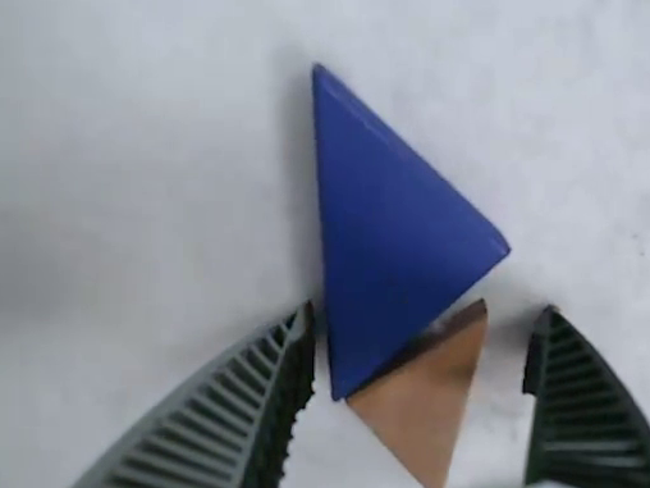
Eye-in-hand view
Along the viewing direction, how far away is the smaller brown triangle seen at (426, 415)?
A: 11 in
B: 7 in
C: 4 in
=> C
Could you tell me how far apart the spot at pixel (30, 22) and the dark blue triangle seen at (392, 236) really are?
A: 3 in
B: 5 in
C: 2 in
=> A
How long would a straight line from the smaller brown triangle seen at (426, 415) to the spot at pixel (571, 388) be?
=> 1 in
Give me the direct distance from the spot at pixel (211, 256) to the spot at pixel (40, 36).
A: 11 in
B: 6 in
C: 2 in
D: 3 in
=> C
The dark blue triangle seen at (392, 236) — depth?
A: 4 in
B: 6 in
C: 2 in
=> A
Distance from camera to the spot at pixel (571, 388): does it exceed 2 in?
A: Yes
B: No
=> A
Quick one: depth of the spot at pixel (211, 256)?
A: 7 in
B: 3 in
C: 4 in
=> C
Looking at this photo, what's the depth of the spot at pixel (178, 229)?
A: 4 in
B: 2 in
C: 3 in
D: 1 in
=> A
